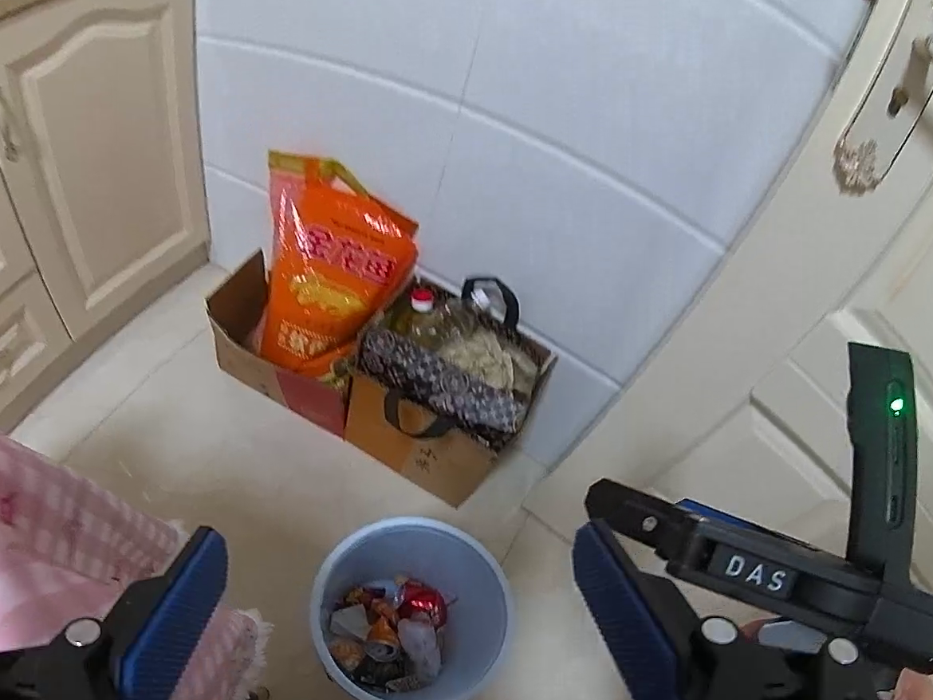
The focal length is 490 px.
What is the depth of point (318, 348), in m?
0.850
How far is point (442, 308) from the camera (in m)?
0.777
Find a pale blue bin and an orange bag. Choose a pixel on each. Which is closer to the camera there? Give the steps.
Pale blue bin: at (486, 587), depth ≈ 61.2 cm
Orange bag: at (331, 281), depth ≈ 79.7 cm
Compare the depths: 61.2 < 79.7
Closer: pale blue bin
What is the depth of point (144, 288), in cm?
98.2
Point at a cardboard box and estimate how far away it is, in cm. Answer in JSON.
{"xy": [450, 456], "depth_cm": 78.3}
